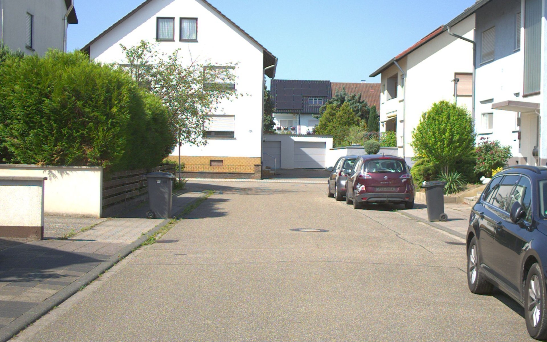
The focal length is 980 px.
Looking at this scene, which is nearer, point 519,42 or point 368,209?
point 368,209

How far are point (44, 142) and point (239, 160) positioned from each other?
3518cm

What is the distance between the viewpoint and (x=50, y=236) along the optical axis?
52.9 ft

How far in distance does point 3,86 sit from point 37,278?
1204 cm

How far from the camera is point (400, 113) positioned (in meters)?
63.2

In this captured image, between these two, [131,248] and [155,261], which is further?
[131,248]

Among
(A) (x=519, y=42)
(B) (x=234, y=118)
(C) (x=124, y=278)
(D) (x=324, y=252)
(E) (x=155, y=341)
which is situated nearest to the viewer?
(E) (x=155, y=341)

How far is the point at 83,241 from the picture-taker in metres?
16.5

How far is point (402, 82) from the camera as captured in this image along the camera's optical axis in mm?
66030

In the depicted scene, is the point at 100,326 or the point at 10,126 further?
the point at 10,126

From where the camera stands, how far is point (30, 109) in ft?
71.3

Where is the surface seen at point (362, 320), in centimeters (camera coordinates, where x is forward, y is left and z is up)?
(903, -84, -141)

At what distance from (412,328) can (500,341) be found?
82 cm

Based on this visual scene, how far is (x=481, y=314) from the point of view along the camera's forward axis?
32.0ft

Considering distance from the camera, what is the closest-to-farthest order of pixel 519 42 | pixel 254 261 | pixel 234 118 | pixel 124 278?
1. pixel 124 278
2. pixel 254 261
3. pixel 519 42
4. pixel 234 118

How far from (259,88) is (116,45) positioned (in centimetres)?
869

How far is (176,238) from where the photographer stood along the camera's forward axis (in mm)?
17837

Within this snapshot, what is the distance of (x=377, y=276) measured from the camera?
490 inches

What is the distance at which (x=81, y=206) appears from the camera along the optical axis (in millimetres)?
21951

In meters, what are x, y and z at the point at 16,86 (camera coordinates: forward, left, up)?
(22.05, 5.77, 1.82)

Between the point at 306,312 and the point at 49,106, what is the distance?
44.4ft

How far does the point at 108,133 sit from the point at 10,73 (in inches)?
111

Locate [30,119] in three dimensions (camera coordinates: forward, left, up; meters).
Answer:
(21.98, 5.44, 1.08)
